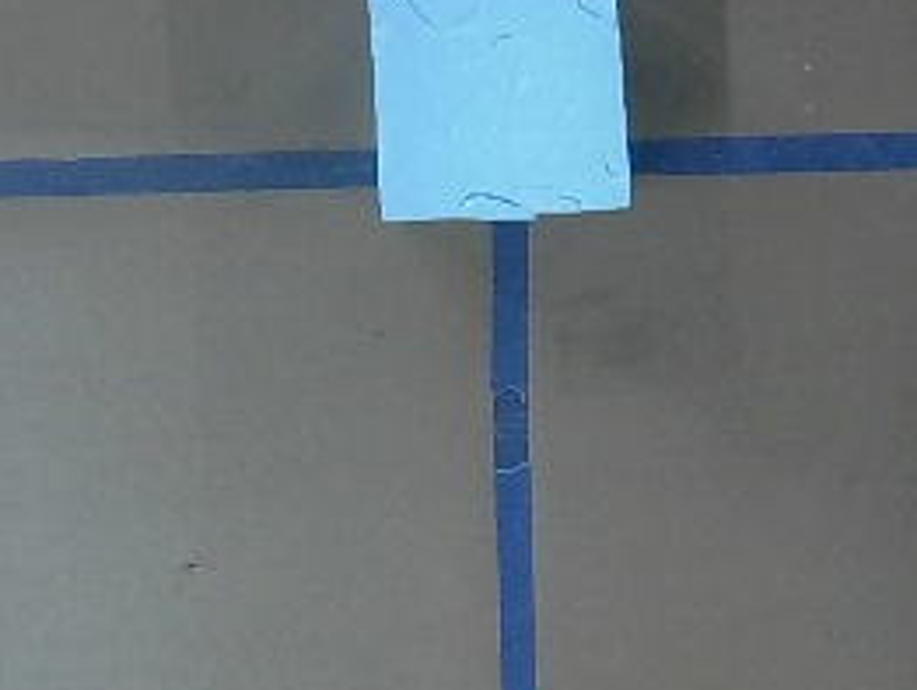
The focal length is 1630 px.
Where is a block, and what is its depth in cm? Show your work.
Location: (502, 117)
Endpoints: (375, 89), (620, 76)
Size in the image = √((620 - 375)² + (89 - 76)²) = 245 px
Real size ≈ 5.7 cm
Distance from the camera = focal length · real size / size in the image = 1630 · 5.7 / 245 = 37.9 cm
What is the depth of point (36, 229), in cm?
43.9
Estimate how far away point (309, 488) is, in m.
0.456
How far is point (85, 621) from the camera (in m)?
0.461
